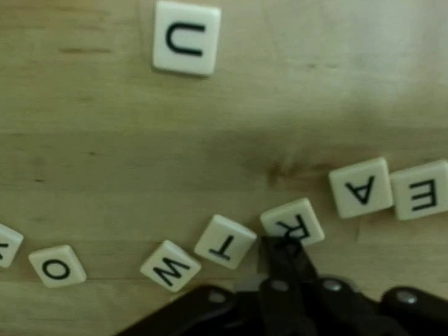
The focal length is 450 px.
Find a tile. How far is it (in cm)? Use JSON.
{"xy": [360, 180], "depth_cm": 15.3}
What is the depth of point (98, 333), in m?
0.214
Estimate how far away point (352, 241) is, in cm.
17.2
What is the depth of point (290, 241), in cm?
16.0
